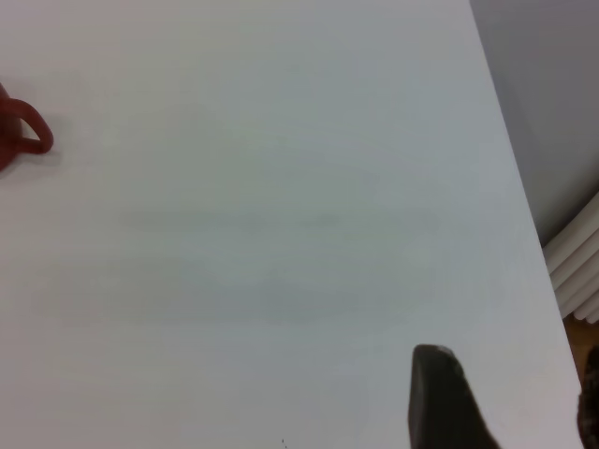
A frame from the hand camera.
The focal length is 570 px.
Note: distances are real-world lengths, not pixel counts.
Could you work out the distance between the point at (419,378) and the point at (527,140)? Roughly 100.3 cm
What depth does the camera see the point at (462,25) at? Roughly 69.9 cm
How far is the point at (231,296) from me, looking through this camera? Roughly 49.1 cm
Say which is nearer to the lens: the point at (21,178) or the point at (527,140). The point at (21,178)
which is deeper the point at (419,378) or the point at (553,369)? The point at (553,369)
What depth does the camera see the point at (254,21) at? Roughly 67.4 cm
